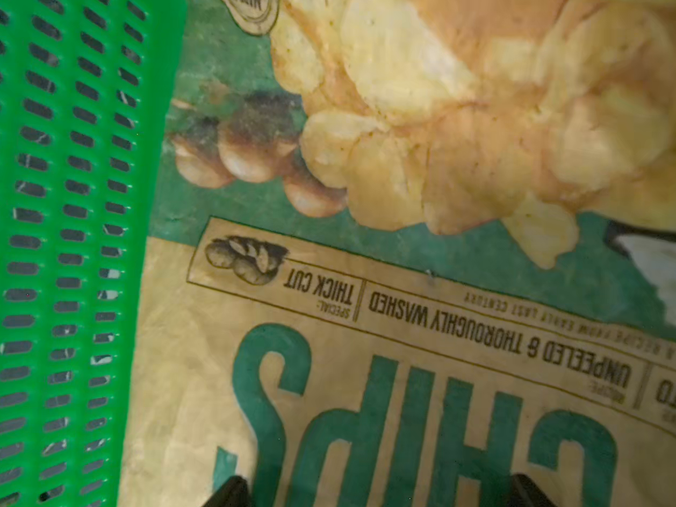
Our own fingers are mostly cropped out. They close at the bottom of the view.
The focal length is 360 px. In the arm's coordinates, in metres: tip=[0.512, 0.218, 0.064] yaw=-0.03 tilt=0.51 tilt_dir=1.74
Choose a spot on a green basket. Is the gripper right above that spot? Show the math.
Green basket: pixel (29, 52)
Where the gripper would land: (380, 490)
Error right in the picture ≈ -0.085 m
Error up in the picture ≈ 0.103 m
Picture right, in the arm's axes = (cos(yaw), sin(yaw)) = (cos(-0.03), sin(-0.03)) = (1.000, -0.030)
Picture up, in the arm's axes = (-sin(yaw), cos(yaw)) = (0.030, 1.000)
Move = error right · picture right + error up · picture up = -0.085 · (1.000, -0.030) + 0.103 · (0.030, 1.000) = (-0.082, 0.106) m
Goal = tip + move = (0.512, 0.218) + (-0.082, 0.106) = (0.430, 0.324) m
Length of the move = √((-0.082)² + 0.106²) = 0.134 m
Lined up (within 0.02 m)? 0.134 ≥ 0.02, so no
